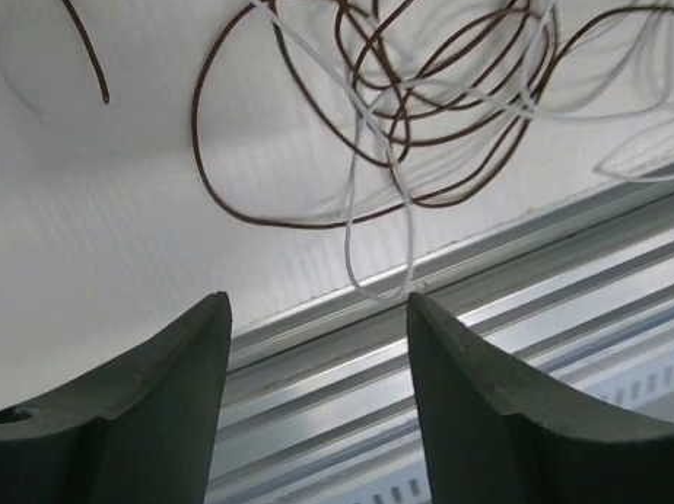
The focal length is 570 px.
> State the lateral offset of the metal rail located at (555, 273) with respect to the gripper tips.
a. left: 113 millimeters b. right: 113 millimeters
b.
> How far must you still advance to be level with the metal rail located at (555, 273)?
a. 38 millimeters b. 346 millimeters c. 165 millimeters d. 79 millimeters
d.
